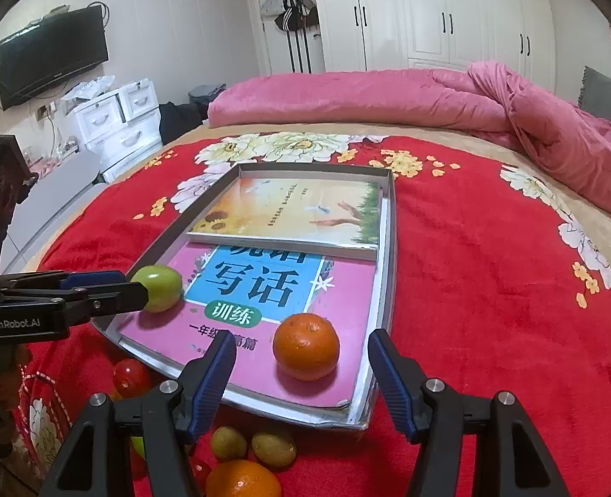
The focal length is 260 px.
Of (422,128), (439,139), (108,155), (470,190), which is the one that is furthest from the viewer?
(108,155)

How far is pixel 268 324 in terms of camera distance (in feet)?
0.613

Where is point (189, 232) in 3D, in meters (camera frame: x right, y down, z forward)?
(-0.129, -0.019, 0.269)

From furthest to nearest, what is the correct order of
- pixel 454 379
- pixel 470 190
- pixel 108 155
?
pixel 108 155
pixel 470 190
pixel 454 379

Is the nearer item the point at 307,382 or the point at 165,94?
the point at 307,382

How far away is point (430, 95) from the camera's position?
0.543m

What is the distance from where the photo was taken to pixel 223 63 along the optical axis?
7.029 feet

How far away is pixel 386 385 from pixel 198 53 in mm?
2740

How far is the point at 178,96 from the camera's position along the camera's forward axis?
69.44 inches

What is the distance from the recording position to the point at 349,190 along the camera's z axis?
315 millimetres

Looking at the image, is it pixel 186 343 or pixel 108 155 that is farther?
pixel 108 155

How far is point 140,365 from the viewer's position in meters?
0.127

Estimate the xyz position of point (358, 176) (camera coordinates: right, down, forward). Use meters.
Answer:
(0.070, -0.095, 0.330)

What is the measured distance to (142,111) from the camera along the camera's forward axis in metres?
1.142

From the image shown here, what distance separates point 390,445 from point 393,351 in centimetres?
7.5

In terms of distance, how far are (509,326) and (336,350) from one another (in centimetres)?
14.9

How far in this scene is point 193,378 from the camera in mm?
74

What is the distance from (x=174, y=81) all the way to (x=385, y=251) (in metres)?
2.337

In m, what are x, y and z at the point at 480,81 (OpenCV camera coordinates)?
(0.581, -0.574, 0.591)

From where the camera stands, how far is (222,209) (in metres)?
0.306

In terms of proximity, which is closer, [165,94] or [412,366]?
[412,366]

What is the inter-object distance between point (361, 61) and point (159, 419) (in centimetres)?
273.8

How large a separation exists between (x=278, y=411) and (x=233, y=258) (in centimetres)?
15.3
